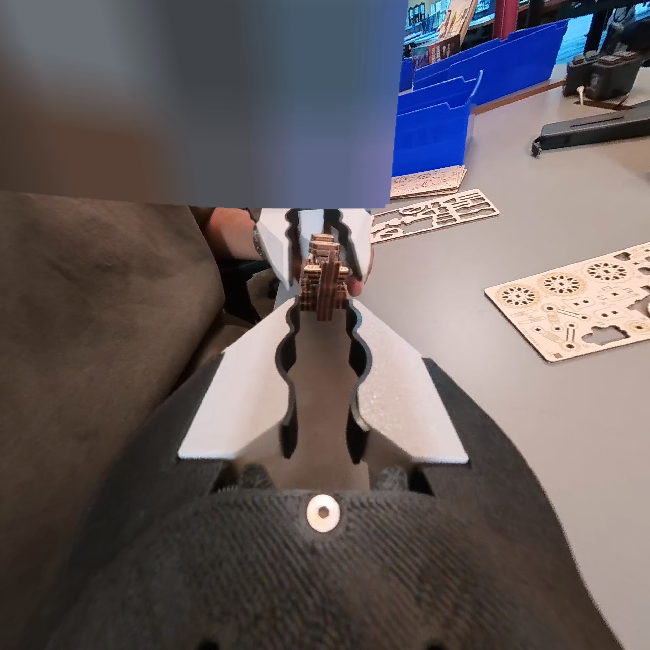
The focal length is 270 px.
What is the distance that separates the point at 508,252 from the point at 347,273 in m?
0.240

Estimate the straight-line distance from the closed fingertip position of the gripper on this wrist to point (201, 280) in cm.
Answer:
17.3

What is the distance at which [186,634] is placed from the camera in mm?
37

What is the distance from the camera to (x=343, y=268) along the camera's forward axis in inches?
5.92

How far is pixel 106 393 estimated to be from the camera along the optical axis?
0.173 metres

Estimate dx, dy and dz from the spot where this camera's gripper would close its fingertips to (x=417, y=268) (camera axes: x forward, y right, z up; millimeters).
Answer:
(166, 108, 51)

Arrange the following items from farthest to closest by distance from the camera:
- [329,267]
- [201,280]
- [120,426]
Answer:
[201,280], [120,426], [329,267]

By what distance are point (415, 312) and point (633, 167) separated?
348 millimetres

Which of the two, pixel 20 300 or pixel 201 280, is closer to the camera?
pixel 20 300

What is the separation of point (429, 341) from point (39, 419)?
0.264 m

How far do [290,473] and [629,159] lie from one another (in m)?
0.543

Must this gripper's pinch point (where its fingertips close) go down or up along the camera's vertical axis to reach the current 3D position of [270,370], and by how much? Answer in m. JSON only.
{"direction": "down", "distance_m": 0.029}

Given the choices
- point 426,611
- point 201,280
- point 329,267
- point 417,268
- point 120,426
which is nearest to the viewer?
point 426,611

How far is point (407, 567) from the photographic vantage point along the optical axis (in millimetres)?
43

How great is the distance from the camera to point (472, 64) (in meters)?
0.654

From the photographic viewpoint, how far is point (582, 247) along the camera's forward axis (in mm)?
266

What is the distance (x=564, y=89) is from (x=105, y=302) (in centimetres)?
90.9

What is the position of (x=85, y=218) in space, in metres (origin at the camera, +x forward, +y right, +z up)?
(0.193, -0.169, 0.075)

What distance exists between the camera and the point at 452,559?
0.044 m

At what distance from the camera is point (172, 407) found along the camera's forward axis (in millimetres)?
75

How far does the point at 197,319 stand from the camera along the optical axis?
0.251 m

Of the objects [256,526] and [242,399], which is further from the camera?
[242,399]

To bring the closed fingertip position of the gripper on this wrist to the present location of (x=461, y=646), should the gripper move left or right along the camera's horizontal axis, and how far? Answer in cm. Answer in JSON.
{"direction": "right", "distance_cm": 1.8}

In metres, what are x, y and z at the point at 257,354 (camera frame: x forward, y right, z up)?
(0.094, -0.023, -0.010)

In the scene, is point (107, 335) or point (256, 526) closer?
point (256, 526)

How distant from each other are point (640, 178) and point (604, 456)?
0.359 metres

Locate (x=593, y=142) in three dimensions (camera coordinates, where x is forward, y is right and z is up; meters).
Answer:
(0.404, 0.397, 0.270)
